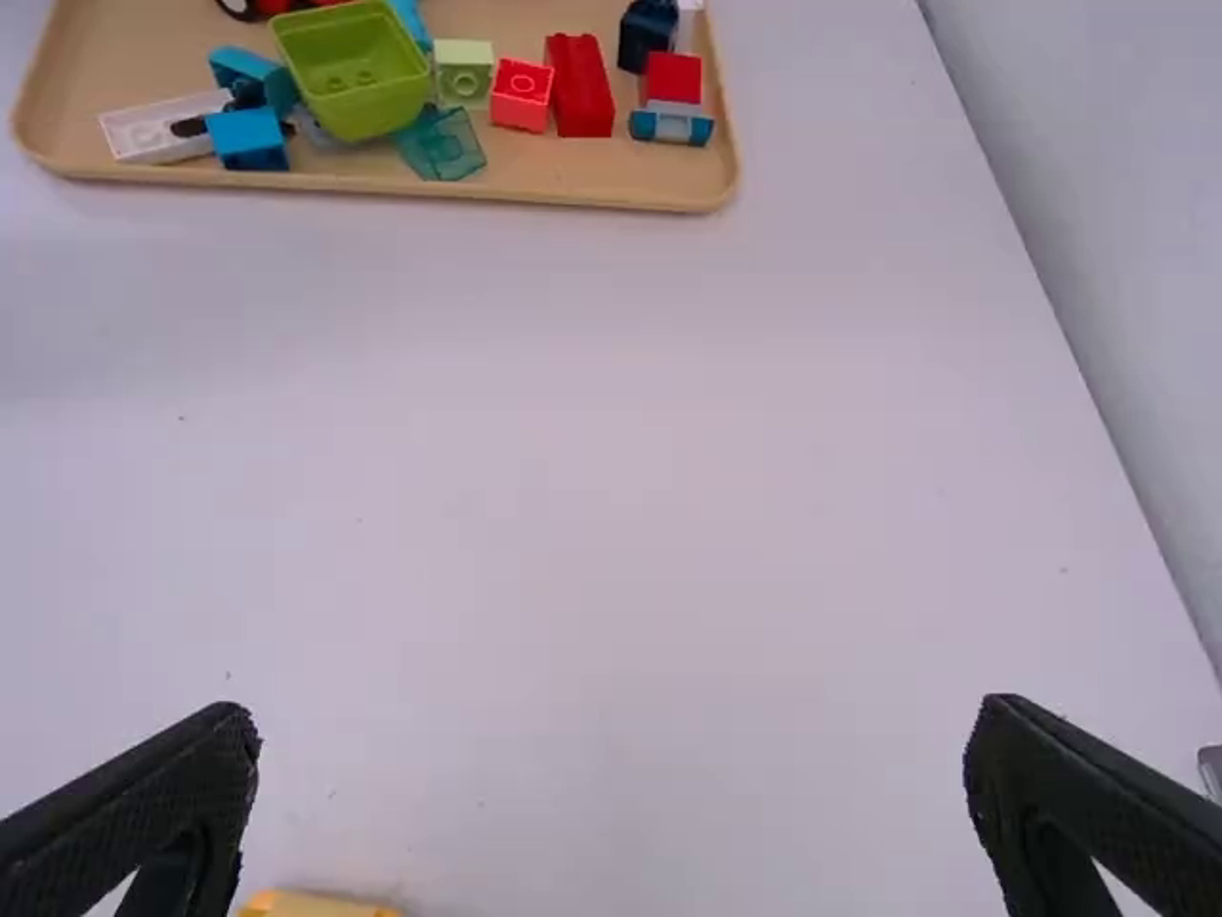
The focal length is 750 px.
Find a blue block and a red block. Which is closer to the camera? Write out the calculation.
Blue block: pixel (249, 138), depth ≈ 36.0 cm
Red block: pixel (583, 104), depth ≈ 42.3 cm
Depths: 36.0 < 42.3
Closer: blue block
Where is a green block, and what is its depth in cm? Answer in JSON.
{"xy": [464, 62], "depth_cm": 40.4}
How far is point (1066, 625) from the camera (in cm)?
35.2
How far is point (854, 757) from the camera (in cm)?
30.9
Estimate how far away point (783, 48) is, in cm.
51.1
